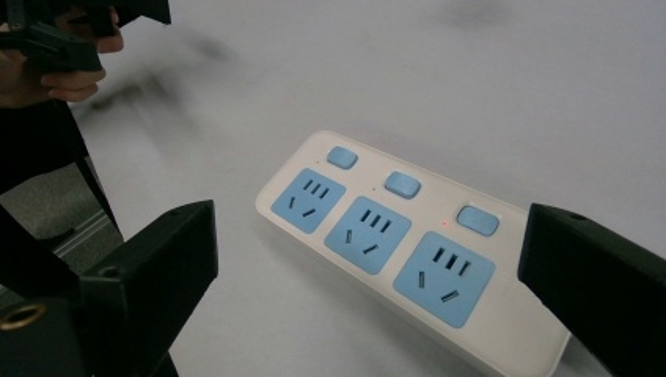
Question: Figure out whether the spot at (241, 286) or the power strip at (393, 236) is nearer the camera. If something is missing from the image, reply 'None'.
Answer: Closer: the power strip at (393, 236)

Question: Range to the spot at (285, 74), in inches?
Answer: I'd estimate 12.6 in.

